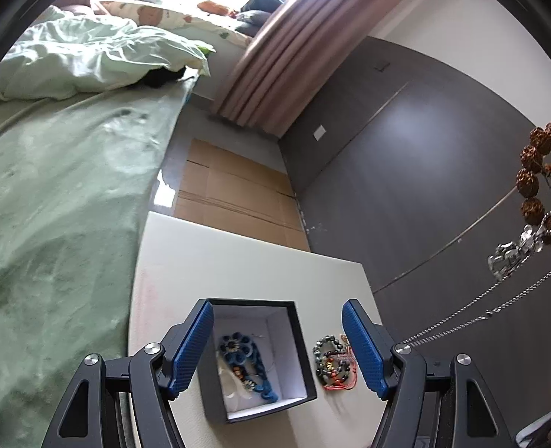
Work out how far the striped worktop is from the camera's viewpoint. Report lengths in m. I can't find the striped worktop in this picture.
Which one's further back, the spot at 173,196 or the white table seen at 237,259? I think the spot at 173,196.
Depth of the open black box from the viewer? Report lengths in m. I'd estimate 0.210 m.
